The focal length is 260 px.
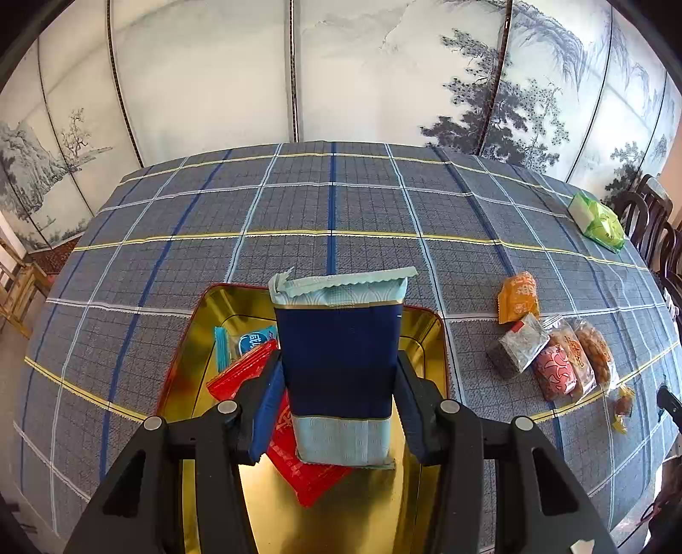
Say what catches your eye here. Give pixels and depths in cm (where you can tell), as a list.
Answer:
- blue-edged packet [243,343]: 18.0 cm
- orange packet [518,296]: 21.3 cm
- dark clear packet [518,351]

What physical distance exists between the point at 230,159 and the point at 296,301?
0.458 meters

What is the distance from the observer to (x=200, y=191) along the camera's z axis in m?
0.355

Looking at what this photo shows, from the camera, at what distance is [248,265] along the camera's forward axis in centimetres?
26.2

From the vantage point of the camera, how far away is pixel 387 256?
0.898ft

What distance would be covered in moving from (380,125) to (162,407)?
68.8cm

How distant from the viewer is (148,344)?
7.91 inches

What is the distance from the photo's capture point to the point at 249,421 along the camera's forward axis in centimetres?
6.8

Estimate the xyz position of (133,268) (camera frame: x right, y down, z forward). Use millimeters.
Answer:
(-263, -28, 258)

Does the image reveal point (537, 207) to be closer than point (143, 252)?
No

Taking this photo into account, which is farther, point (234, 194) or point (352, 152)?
point (352, 152)

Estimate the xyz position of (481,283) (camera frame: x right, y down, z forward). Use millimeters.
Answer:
(154, -7, 256)

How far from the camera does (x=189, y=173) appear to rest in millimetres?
397

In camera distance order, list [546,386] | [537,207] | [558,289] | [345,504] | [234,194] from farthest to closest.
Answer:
[537,207], [234,194], [558,289], [546,386], [345,504]

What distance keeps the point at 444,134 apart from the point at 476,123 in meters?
0.101

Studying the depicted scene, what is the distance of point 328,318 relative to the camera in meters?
0.094

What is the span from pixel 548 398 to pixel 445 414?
20.5 centimetres

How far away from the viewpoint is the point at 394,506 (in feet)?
0.445
